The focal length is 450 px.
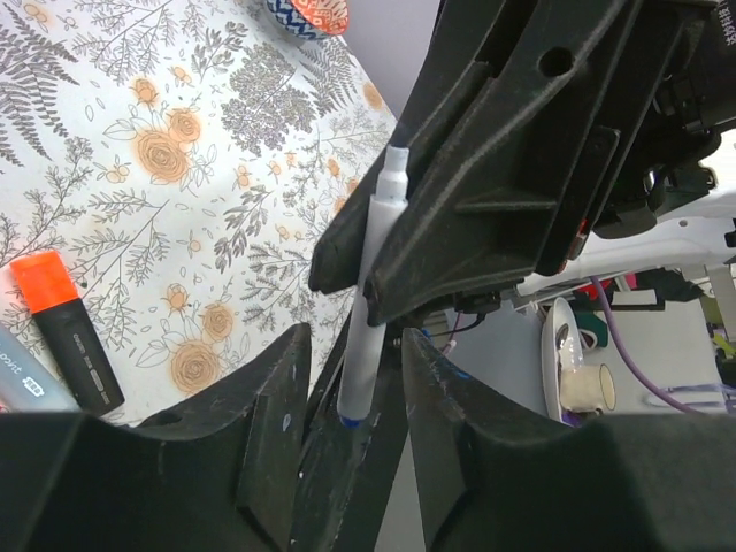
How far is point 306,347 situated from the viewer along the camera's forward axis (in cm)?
13.9

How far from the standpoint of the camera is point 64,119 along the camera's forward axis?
0.312 m

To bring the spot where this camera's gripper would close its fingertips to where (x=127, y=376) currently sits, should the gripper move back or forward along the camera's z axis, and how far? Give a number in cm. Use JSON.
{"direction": "forward", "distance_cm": 15.3}

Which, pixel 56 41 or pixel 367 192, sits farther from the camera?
pixel 56 41

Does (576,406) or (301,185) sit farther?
(576,406)

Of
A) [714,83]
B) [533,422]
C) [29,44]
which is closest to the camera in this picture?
[533,422]

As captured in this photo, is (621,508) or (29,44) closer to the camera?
(621,508)

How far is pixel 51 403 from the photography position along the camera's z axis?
0.839 ft

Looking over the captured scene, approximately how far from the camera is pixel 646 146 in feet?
0.711

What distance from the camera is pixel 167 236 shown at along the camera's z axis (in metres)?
0.349

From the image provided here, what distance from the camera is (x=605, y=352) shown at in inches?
103.08

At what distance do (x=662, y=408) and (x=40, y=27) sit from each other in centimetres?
274.3

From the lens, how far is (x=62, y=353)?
0.873 feet

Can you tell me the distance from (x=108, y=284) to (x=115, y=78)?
0.166 meters

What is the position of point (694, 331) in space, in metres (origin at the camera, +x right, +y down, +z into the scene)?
(1.813, 0.279, 2.412)

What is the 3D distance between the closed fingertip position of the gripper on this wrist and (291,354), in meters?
0.040

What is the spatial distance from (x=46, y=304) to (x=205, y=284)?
0.119 m

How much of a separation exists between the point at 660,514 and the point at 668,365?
2882 millimetres

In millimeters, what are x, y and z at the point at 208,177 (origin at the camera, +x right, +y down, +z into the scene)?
(-131, -89, 392)

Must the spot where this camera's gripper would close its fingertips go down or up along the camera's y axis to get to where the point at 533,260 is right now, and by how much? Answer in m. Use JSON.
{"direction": "up", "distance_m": 0.024}

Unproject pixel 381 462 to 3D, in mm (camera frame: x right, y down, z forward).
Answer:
(23, 190, 469)

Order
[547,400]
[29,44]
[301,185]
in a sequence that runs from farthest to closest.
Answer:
[547,400] → [301,185] → [29,44]

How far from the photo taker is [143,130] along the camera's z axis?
355 millimetres

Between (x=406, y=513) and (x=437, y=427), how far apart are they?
0.459 m

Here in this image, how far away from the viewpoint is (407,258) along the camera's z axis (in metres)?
0.105

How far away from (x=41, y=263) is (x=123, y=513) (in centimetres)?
28.3

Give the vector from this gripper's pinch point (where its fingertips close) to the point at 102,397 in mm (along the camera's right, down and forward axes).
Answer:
(-157, 54, 127)
